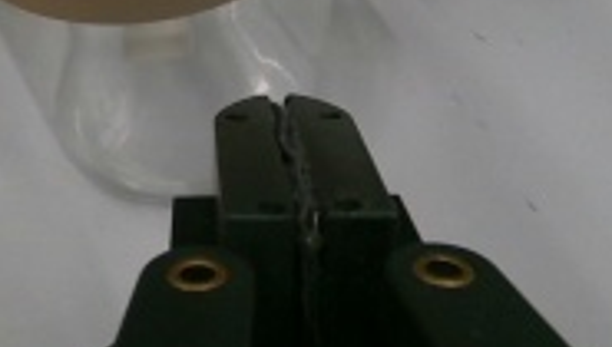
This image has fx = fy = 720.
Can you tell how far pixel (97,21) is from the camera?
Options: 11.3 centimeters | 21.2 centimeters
11.3 centimeters
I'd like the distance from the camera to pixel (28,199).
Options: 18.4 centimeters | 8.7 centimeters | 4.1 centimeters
18.4 centimeters
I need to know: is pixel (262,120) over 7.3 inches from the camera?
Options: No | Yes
No
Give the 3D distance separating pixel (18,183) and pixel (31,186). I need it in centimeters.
0.4 centimeters
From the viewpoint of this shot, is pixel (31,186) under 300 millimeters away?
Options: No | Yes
Yes
